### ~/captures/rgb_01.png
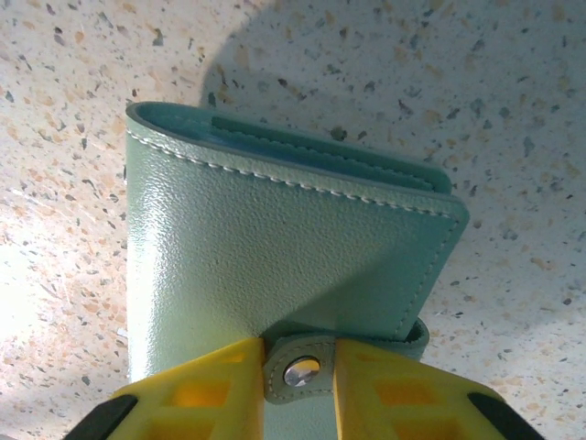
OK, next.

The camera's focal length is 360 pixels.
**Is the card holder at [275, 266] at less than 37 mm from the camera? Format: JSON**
{"answer": false}

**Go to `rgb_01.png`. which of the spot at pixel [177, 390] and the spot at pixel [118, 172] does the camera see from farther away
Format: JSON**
{"answer": "spot at pixel [118, 172]"}

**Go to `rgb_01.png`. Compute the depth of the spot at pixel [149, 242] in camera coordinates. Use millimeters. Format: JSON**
{"answer_mm": 80}

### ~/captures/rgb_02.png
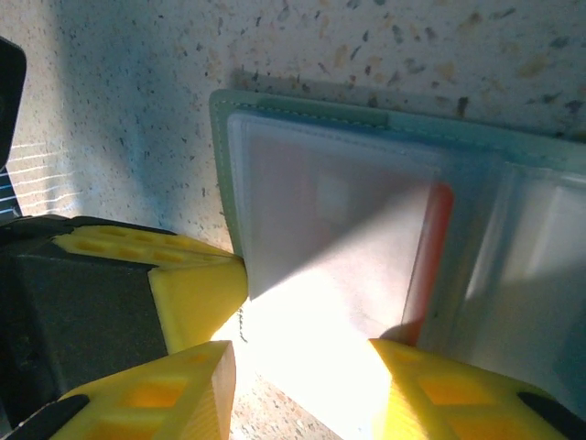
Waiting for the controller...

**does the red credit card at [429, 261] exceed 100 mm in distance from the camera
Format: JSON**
{"answer": false}

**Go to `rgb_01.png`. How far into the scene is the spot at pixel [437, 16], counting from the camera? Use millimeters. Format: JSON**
{"answer_mm": 71}

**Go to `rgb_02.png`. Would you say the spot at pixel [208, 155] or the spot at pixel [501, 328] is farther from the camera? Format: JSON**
{"answer": "spot at pixel [208, 155]"}

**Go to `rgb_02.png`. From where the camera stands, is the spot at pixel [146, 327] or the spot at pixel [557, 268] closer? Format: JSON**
{"answer": "spot at pixel [557, 268]"}

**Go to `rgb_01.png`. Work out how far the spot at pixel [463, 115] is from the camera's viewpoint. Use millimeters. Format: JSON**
{"answer_mm": 78}

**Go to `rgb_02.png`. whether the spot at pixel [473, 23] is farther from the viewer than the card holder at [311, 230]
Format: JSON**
{"answer": false}

